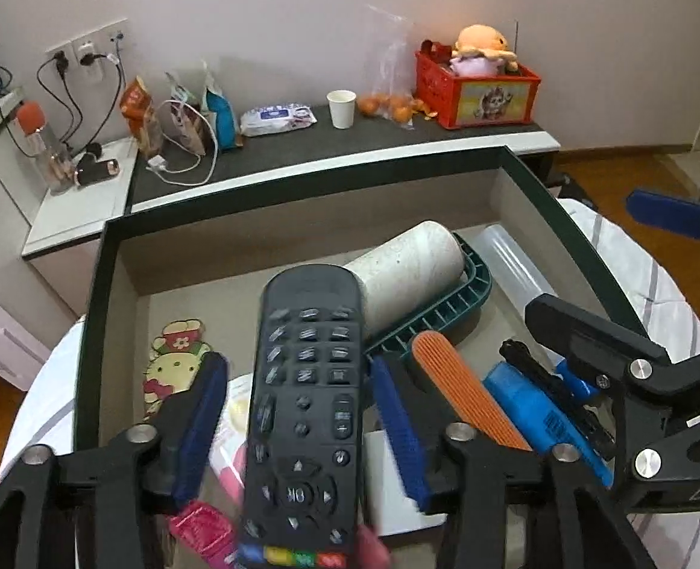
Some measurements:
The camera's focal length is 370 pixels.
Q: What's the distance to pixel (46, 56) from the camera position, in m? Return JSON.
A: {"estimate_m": 0.572}
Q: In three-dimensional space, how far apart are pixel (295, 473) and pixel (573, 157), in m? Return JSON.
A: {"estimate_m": 1.862}
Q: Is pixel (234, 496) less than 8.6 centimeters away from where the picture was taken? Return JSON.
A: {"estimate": false}
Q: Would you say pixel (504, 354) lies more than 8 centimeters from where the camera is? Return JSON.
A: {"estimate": true}
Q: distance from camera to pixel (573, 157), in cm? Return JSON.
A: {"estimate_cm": 146.4}
